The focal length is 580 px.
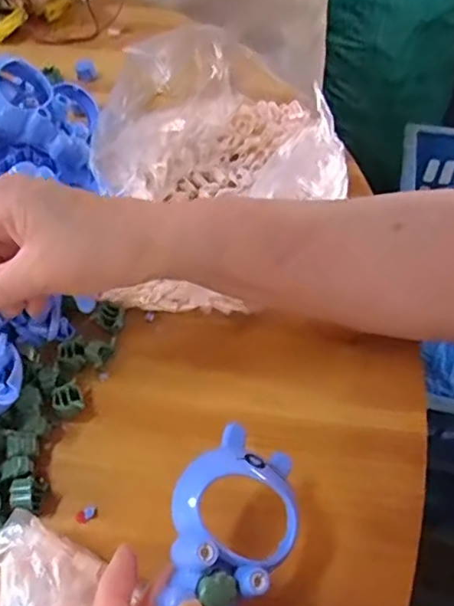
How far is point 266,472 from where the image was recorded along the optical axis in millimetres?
259

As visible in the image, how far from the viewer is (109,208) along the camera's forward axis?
0.919 feet

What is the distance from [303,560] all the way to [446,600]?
304mm

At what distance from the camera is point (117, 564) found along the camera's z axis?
22.8 centimetres

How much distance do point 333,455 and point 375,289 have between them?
0.310 feet

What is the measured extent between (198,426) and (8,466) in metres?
0.107

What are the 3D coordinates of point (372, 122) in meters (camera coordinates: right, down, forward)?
(0.369, -0.453, 1.566)

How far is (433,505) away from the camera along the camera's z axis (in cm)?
97.0

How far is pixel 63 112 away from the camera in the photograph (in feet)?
1.403

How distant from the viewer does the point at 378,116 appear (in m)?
1.542

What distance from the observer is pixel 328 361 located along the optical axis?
14.00 inches

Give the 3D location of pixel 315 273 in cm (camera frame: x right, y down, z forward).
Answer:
(4.6, -1.5, 31.2)

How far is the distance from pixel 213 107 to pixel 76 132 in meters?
0.117

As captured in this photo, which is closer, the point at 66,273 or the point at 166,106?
the point at 66,273

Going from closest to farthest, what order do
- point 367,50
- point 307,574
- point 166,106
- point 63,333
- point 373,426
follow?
point 307,574 → point 373,426 → point 63,333 → point 166,106 → point 367,50

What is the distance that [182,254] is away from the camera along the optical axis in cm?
29.0

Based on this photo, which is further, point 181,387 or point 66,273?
point 181,387

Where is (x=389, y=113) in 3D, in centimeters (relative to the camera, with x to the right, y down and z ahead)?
(39.9, -46.1, 151.9)

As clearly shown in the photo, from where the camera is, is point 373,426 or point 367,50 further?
point 367,50

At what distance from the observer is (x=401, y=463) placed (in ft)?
1.033

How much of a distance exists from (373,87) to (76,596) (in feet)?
4.774

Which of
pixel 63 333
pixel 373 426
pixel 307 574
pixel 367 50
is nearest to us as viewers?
pixel 307 574

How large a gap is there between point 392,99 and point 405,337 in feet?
4.177
